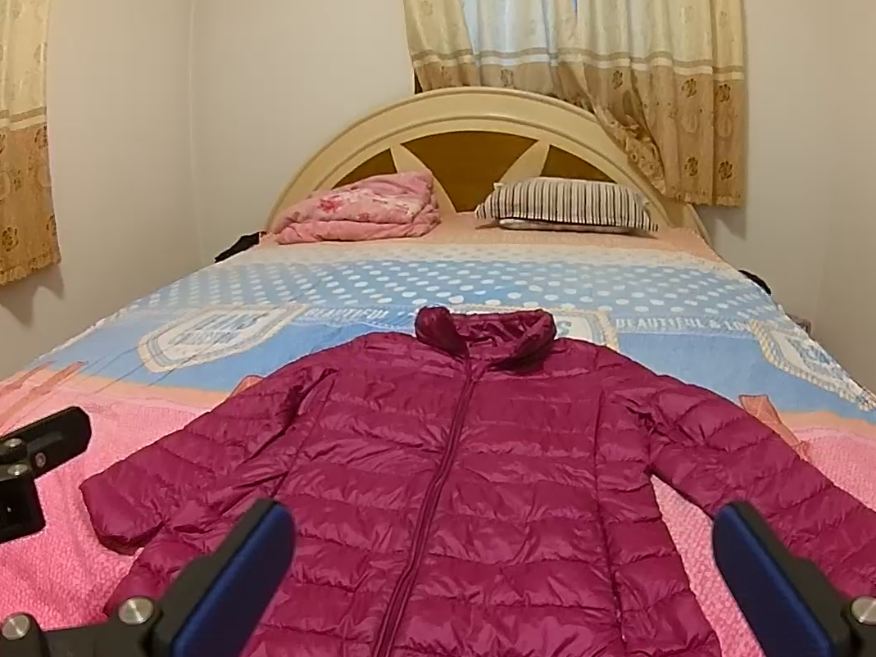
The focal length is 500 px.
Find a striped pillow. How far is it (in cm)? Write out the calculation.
Pixel: (543, 202)
Opposite edges: (485, 201), (647, 206)
Span in pixels = √((647 - 485)² + (206 - 201)²) = 162 px
Real span ≈ 56.3 cm
Depth = focal length × real span / span in pixels = 500 × 56.3 / 162 = 173.8 cm
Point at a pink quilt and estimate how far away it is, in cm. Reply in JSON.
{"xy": [379, 206], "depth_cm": 164.1}
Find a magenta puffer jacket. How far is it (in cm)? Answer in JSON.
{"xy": [488, 580], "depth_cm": 33.2}
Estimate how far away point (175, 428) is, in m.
0.543
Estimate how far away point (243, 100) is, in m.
1.953
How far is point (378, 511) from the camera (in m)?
0.399
